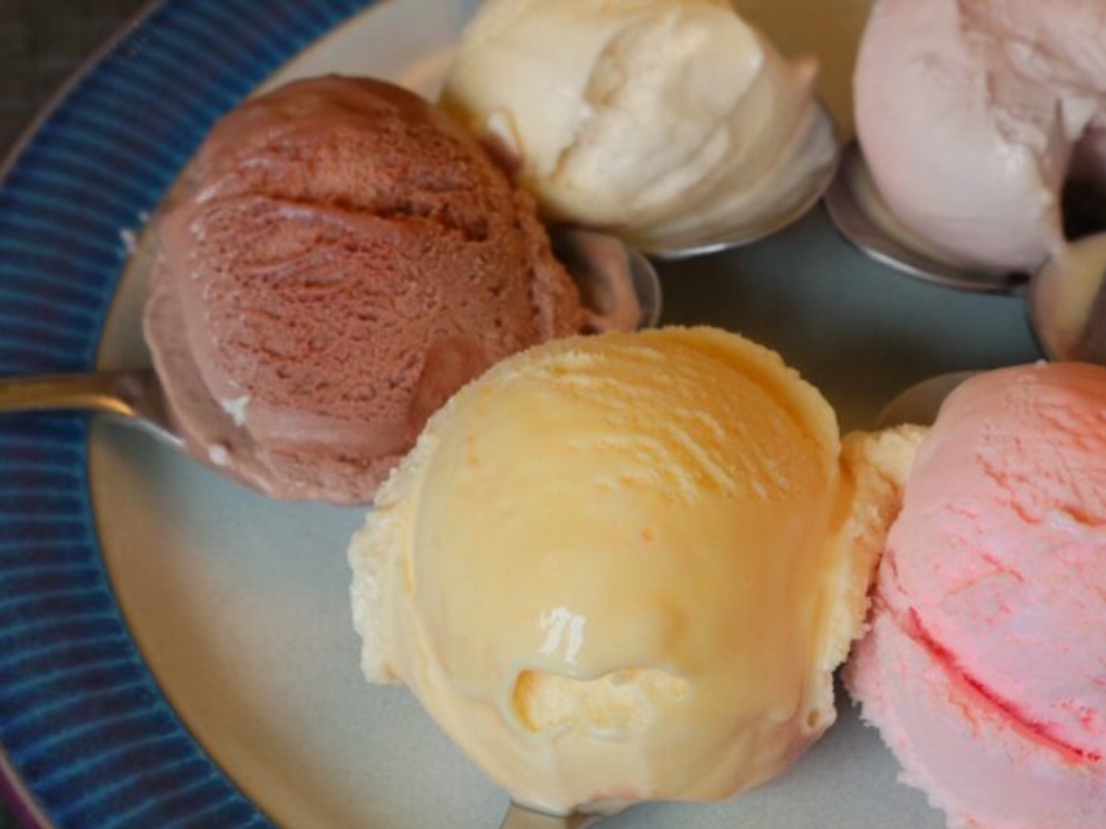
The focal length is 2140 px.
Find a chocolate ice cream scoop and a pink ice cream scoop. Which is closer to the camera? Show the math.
Chocolate ice cream scoop: at (342, 282), depth ≈ 25.8 cm
Pink ice cream scoop: at (1092, 625), depth ≈ 22.8 cm
Compare the depths: 22.8 < 25.8
Closer: pink ice cream scoop
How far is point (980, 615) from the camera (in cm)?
23.3
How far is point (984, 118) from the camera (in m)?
0.273
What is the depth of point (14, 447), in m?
0.275
